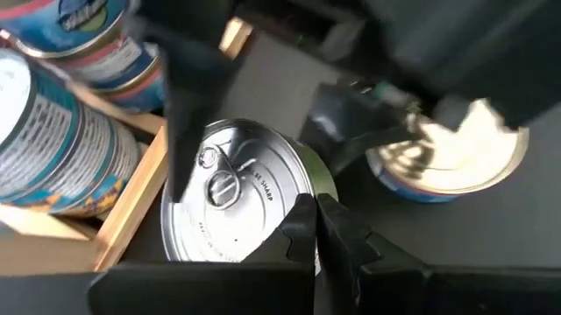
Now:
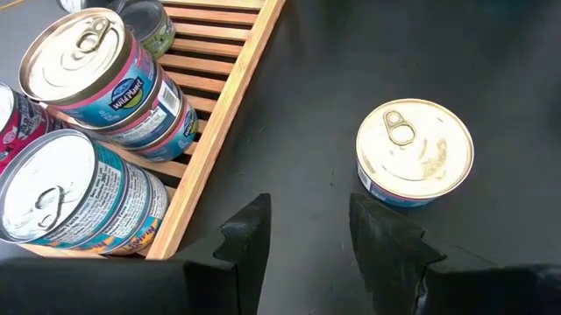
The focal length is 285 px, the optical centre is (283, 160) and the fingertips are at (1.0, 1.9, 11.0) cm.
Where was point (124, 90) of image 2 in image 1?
[79, 4]
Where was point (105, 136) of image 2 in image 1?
[60, 69]
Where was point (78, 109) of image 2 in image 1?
[12, 21]
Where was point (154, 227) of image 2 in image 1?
[117, 189]
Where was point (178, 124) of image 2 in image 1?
[156, 68]
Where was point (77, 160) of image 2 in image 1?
[12, 93]
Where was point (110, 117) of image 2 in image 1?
[59, 41]
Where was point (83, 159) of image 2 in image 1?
[20, 92]
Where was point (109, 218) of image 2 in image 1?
[50, 170]
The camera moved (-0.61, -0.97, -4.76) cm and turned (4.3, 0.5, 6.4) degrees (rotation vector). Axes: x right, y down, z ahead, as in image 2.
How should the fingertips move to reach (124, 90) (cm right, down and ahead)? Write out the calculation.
Same point in image 1: (79, 4)
Lens distortion: small
Corrected for the turn = (79, 4) rotated by (-4.3, -0.5, -6.4) degrees = (68, 53)
Shift in x = 68 − 124 = -56 px
Pixels from centre = 68 − 283 = -215 px
Depth = (focal length × move right − pixels from centre × move ahead) / shift = (285 × (-0.61) − (-215) × (-4.76)) / (-56) = (-173.85 − 1023.4) / (-56) = -1197.25 / (-56) = 21.4 cm
Right of the camera = (x − centre x) × depth / focal length = (124 − 283) × 21.4 / 285 = -11.9 cm
Down from the camera = (y − centre y) × depth / focal length = (90 − 160) × 21.4 / 285 = -5.3 cm
Offset = (right, down, depth) − fingertips = (-11.9, -5.3, 21.4) − (1.0, 1.9, 11.0) = (-12.9, -7.2, 10.4) cm
Between the fingers? no
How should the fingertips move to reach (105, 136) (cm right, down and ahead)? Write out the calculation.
Same point in image 1: (60, 69)
Lens distortion: small
Corrected for the turn = (60, 69) rotated by (-4.3, -0.5, -6.4) degrees = (52, 117)
Shift in x = 52 − 105 = -53 px
Pixels from centre = 52 − 283 = -231 px
Depth = (focal length × move right − pixels from centre × move ahead) / shift = (285 × (-0.61) − (-231) × (-4.76)) / (-53) = (-173.85 − 1099.56) / (-53) = -1273.41 / (-53) = 24.0 cm
Right of the camera = (x − centre x) × depth / focal length = (105 − 283) × 24.0 / 285 = -15.0 cm
Down from the camera = (y − centre y) × depth / focal length = (136 − 160) × 24.0 / 285 = -2.0 cm
Offset = (right, down, depth) − fingertips = (-15.0, -2.0, 24.0) − (1.0, 1.9, 11.0) = (-16.0, -3.9, 13.0) cm
Between the fingers? no
